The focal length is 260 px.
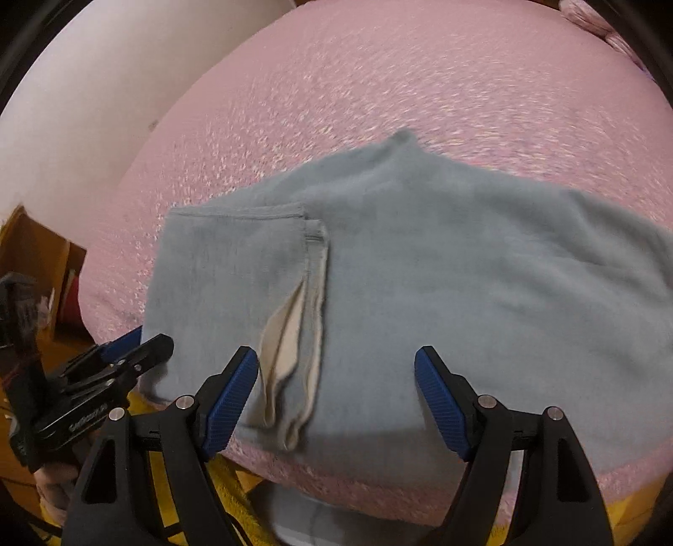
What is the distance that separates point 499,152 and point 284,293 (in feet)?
0.564

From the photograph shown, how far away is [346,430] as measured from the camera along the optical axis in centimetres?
11.8

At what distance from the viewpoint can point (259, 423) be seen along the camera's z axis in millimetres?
128

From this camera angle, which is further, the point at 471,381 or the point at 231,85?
the point at 231,85

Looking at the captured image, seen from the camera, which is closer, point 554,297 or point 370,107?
point 554,297

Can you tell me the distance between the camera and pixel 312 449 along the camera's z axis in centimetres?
12.1

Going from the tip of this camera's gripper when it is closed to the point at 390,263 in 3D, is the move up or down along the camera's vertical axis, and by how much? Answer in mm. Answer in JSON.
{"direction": "up", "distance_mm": 48}

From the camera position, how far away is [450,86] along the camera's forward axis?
6.72 inches

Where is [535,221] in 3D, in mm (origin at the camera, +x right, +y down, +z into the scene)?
(110, -36, 110)

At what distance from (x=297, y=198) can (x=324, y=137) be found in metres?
0.076

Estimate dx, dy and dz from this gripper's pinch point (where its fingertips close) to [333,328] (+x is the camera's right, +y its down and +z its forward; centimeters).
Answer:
(-0.2, -1.4, 0.7)

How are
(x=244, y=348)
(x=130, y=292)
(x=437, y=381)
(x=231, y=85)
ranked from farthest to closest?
(x=231, y=85), (x=130, y=292), (x=244, y=348), (x=437, y=381)

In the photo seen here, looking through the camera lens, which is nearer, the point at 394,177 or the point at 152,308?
the point at 394,177

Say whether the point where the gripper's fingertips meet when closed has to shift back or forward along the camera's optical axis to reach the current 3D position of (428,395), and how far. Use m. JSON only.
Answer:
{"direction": "back", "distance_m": 0.034}

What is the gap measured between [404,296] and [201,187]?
223mm

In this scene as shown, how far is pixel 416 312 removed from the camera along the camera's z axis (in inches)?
4.91

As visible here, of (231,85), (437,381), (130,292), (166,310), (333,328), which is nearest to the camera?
(437,381)

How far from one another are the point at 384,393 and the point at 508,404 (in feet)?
0.207

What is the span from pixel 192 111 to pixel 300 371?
0.518 metres

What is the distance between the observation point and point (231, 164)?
22.0cm

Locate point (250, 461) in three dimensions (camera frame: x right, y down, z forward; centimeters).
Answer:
(-5.5, 11.4, 13.5)

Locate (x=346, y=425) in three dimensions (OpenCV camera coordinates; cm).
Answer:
(0.5, 7.0, 11.8)

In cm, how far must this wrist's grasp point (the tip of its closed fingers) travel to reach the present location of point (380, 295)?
3.9

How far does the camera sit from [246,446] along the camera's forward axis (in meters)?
0.135

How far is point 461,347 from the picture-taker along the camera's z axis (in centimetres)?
11.2

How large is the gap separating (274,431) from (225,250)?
0.393 feet

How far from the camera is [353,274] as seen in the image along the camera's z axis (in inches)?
5.51
